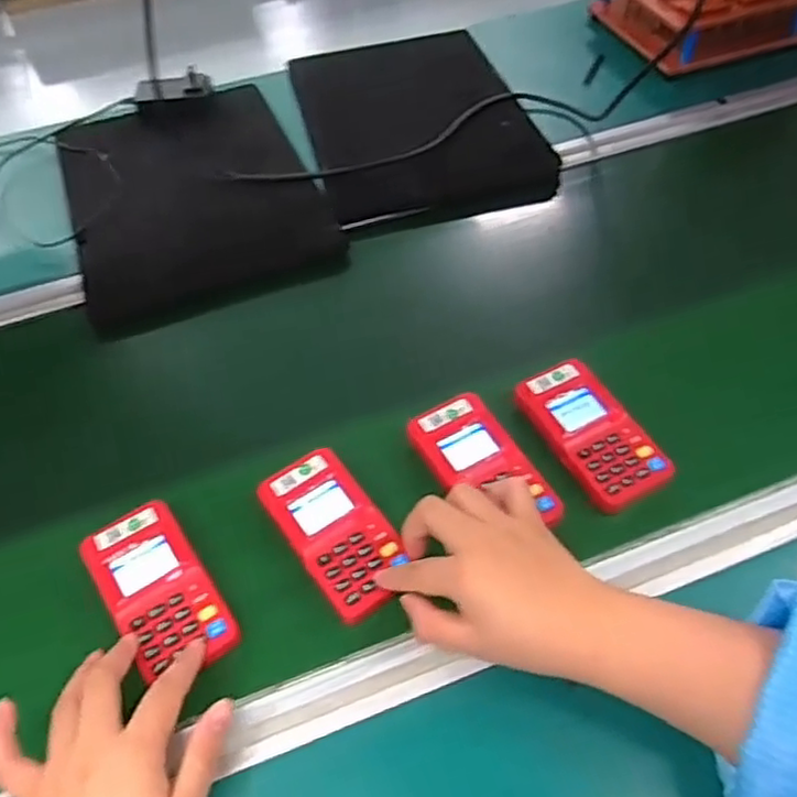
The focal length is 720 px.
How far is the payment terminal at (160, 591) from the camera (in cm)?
47.6
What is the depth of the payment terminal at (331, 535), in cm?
49.9
